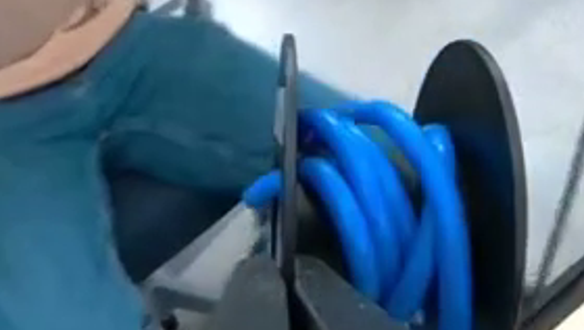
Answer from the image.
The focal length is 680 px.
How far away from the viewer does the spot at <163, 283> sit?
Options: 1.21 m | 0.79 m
1.21 m
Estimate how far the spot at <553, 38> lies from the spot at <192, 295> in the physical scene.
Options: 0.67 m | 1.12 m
1.12 m
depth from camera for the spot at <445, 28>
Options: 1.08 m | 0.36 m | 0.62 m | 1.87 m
1.87 m
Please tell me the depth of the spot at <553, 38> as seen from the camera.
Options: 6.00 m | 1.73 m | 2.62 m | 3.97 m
1.73 m
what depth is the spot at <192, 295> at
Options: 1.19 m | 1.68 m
1.19 m
